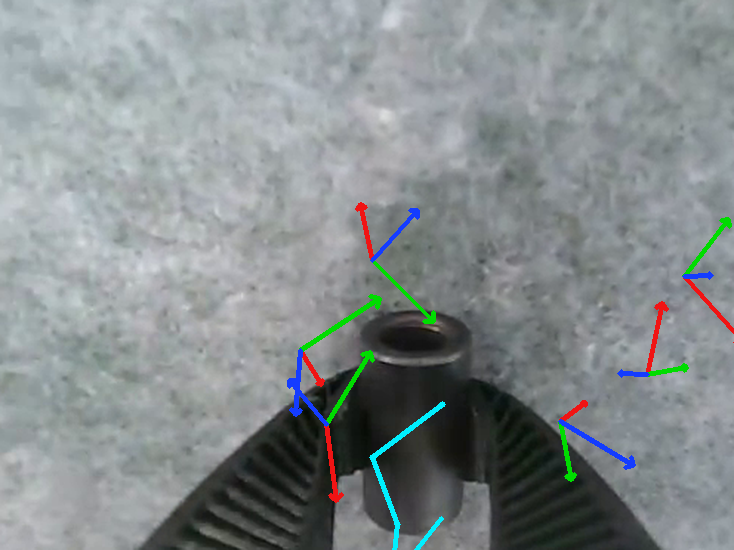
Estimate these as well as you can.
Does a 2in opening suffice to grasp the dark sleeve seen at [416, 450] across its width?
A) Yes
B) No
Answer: A) Yes
